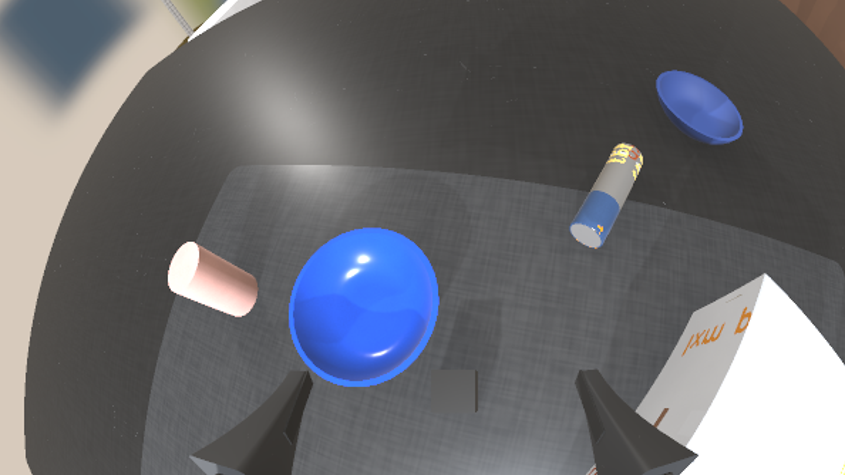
The cylinder sideways from the fingers: how far, in inches? 5.4 inches left
What forward advance puts the fingertips level with the bowl seen at 699,108, in inches? 6.4 inches
If the end effector travels 2 inches straight along where it's pointed, does it stop short of the battery? Answer yes or no. yes
Teleop check — nudging the hand 2.3 inches forward, would it still be short of the bowl seen at 363,307? Answer yes or no. yes
Left or right: where is the bowl seen at 699,108 relative to the jaws? right
How do I get my jaws over to the box seen at 736,427? Need all three directions. I need it in inches. 4.0 inches right, then 0.0 inches down, then 1.4 inches back
